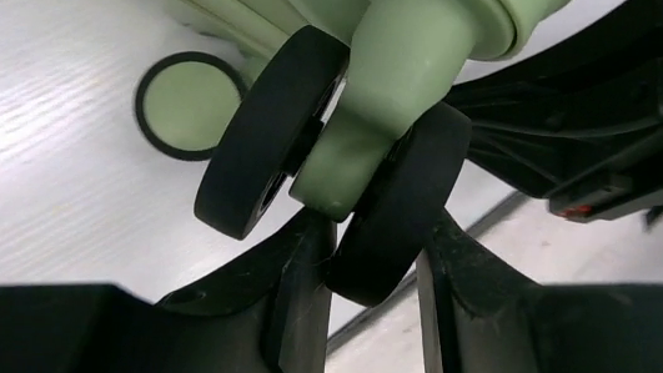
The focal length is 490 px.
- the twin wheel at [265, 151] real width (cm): 1.9
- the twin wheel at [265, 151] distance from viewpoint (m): 0.107
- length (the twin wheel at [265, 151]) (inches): 2.0
